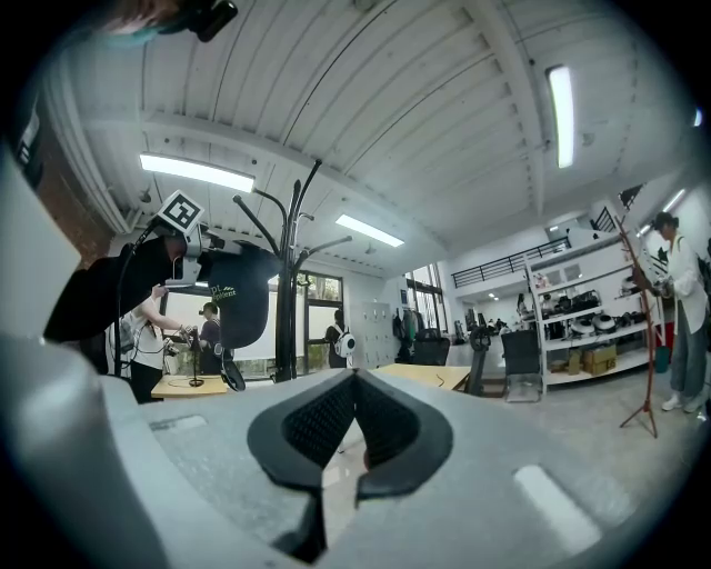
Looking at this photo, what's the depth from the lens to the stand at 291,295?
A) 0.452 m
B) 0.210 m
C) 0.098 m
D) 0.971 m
A)

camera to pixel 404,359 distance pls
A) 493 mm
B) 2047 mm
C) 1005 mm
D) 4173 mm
D)

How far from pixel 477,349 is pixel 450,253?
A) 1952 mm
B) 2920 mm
B)

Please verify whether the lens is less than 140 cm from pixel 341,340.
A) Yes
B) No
B)

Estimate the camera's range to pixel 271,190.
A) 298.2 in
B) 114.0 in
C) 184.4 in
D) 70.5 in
D)

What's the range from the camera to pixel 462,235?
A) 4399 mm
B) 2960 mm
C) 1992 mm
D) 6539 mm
B)

